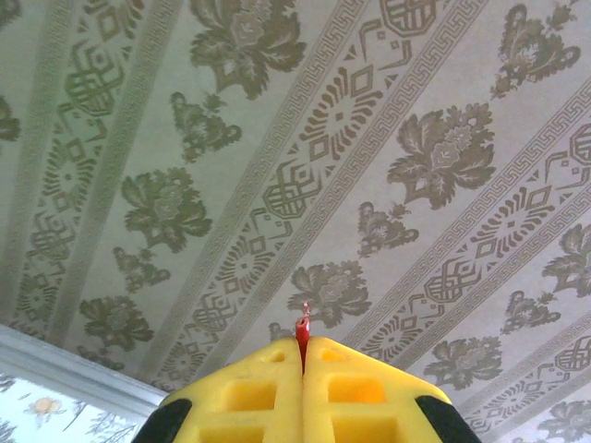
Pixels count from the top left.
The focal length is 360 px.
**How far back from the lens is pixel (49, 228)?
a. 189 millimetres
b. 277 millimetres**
b

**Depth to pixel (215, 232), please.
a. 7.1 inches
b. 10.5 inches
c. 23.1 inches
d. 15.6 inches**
b

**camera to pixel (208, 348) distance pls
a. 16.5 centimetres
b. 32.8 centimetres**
b

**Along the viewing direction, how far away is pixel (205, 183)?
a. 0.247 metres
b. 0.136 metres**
a

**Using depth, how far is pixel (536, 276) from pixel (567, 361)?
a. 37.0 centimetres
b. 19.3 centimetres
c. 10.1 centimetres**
c

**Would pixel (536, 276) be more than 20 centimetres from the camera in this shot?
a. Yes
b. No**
a

